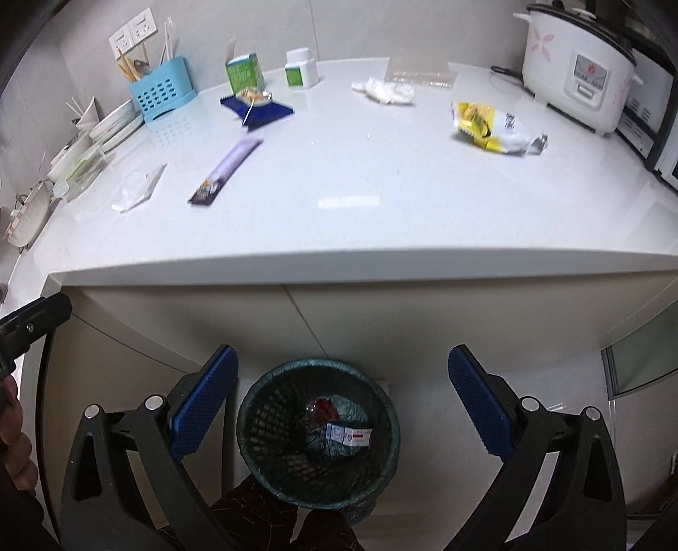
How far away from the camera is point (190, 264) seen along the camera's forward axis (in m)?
0.17

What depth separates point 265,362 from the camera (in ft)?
1.73

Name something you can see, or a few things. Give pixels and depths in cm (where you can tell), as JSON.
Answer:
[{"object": "dark mesh trash bin", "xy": [271, 457]}, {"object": "clear wrapper", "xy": [137, 190]}, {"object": "white rice cooker", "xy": [576, 68]}, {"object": "white counter", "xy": [382, 220], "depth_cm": 16.4}, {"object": "purple wrapper", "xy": [227, 171], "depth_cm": 20.9}, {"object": "blue utensil holder", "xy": [161, 93], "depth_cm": 38.7}]

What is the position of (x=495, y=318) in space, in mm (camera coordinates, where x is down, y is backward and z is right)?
(53, -286, 188)

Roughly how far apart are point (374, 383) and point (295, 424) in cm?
29.6

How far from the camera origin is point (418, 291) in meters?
0.23

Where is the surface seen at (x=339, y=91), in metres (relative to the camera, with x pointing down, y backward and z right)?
(-0.263, -0.305, -0.008)

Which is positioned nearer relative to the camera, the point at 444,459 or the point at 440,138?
the point at 440,138

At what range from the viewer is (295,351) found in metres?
0.43

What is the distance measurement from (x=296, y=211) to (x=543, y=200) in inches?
7.83

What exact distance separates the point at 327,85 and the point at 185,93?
15.31 inches

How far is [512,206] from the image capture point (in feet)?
0.54

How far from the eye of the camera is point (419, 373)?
22.29 inches

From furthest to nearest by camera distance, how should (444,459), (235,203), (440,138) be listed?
(444,459) > (440,138) > (235,203)

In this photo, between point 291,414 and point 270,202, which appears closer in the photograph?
point 270,202

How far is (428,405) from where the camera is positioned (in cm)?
82.2

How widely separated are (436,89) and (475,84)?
0.11m

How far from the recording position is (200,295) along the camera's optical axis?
0.850ft
